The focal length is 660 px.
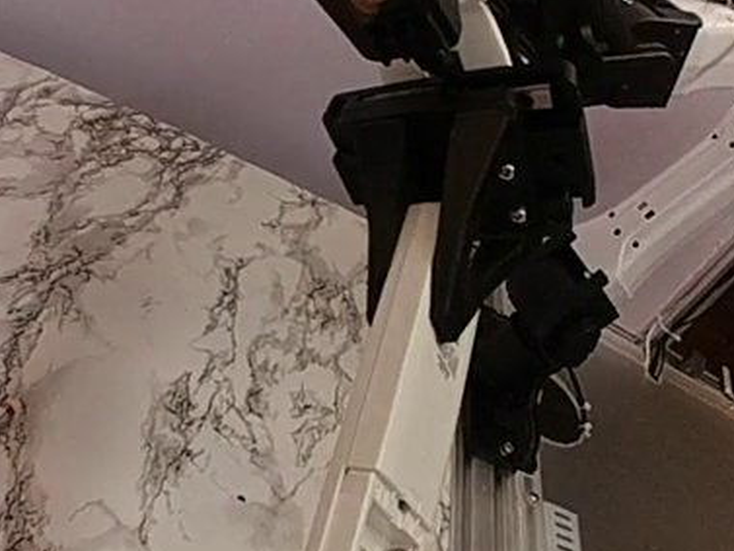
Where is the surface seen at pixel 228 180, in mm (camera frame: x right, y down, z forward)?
(-136, -95, 636)

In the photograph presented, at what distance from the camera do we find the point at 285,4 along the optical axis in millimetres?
626

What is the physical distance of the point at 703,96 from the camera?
61.2 centimetres

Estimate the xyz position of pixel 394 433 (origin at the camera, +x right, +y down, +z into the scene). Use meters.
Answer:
(0.007, 0.043, 0.175)

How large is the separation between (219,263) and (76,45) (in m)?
0.348

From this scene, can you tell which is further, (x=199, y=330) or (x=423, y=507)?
(x=199, y=330)

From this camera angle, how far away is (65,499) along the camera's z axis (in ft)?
1.084

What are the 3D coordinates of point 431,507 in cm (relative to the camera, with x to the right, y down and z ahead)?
(1.9, 7.0, 19.0)

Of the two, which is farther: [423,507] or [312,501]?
[312,501]

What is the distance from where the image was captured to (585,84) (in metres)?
0.301

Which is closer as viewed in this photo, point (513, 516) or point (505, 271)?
point (505, 271)

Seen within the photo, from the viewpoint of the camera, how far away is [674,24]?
0.974 ft

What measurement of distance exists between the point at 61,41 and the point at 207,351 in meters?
0.445

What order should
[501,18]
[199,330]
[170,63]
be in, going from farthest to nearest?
1. [170,63]
2. [199,330]
3. [501,18]

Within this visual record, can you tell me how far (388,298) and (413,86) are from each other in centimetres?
9.2

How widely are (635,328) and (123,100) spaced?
0.682 meters

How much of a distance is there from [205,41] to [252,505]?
0.483 metres

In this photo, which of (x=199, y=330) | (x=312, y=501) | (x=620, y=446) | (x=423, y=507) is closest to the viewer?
(x=423, y=507)

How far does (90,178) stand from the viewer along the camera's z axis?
54.2 centimetres

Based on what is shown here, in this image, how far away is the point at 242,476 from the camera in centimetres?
40.0

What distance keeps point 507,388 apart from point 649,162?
0.312 metres

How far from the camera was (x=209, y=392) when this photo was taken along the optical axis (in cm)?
43.8

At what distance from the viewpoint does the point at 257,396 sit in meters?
0.457
